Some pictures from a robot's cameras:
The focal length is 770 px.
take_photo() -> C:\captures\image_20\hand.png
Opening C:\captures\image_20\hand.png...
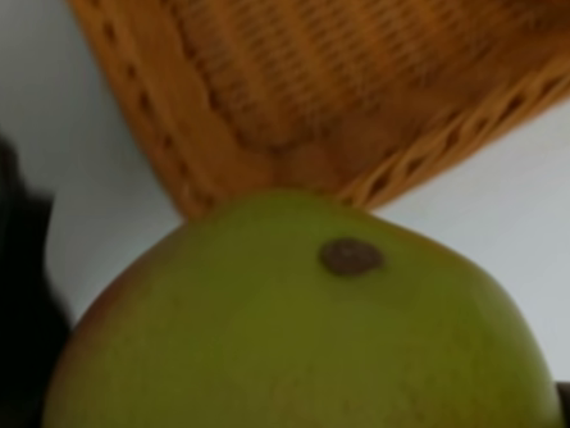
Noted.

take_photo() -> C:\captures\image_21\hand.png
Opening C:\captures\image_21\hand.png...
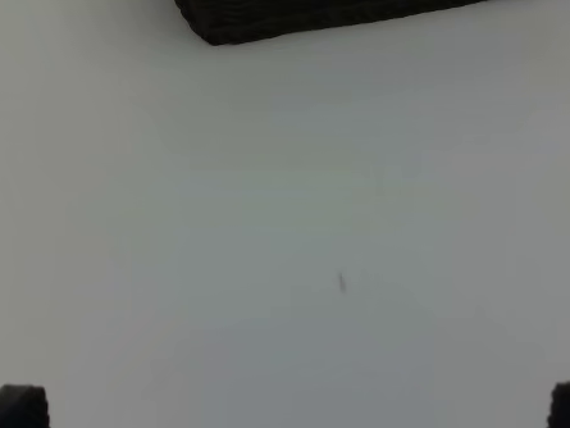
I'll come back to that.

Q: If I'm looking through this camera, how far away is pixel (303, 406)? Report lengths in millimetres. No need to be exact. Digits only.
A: 363
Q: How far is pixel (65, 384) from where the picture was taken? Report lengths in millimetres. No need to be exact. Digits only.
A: 374
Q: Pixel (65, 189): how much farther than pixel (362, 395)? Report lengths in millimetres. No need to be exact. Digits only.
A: 79
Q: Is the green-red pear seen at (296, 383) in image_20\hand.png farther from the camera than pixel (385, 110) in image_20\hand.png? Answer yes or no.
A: No
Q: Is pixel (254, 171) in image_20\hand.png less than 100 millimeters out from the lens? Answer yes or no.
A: No
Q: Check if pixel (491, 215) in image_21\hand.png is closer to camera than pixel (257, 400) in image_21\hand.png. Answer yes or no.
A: No
